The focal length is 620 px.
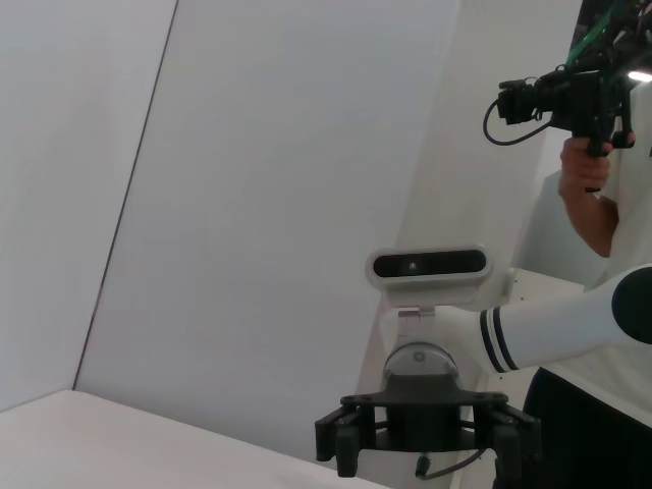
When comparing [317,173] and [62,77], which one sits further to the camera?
[317,173]

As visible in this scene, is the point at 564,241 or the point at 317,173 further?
the point at 564,241

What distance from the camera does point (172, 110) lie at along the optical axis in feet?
2.874

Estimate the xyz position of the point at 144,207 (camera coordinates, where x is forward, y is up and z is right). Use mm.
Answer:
(874, 57, -246)

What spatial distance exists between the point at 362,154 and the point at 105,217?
360 millimetres

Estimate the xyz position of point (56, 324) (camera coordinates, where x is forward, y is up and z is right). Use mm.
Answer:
(785, -97, -329)

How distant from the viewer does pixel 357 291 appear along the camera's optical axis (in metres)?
0.867

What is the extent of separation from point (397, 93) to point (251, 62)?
210mm

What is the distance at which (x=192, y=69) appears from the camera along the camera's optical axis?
0.876 metres

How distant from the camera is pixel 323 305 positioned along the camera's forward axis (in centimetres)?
86.6

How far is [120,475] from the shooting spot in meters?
0.649

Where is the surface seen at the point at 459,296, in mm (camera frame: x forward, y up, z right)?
(572, -46, 129)

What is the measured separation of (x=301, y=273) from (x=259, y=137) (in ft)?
0.660

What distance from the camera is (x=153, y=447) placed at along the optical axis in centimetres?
73.8

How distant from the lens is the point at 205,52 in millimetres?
875

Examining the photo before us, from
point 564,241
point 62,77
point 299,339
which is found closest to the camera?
point 62,77

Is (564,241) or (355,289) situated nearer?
(355,289)

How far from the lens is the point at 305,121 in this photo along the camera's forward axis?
0.873 m

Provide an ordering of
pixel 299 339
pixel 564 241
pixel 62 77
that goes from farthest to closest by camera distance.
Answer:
pixel 564 241 > pixel 299 339 > pixel 62 77

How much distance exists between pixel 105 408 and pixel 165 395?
0.079 meters

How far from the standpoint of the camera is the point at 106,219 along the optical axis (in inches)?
33.02

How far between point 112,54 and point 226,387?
45.7 cm

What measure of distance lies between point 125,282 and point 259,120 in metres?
0.294
